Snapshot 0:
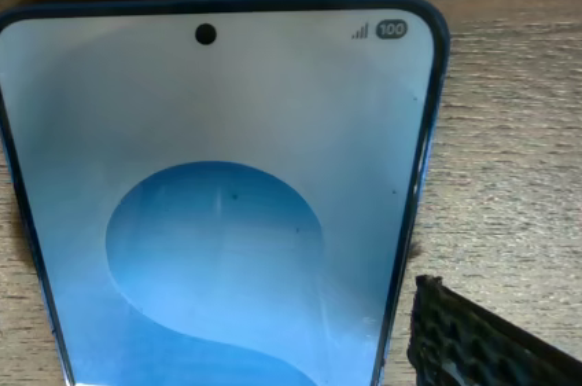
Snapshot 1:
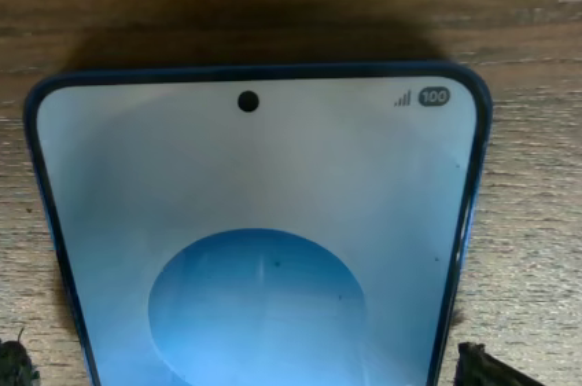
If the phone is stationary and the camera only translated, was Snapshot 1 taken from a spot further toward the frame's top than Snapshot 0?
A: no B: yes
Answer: B
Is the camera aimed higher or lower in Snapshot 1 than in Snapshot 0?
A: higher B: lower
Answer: A
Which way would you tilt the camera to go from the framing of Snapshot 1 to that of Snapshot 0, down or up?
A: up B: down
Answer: B
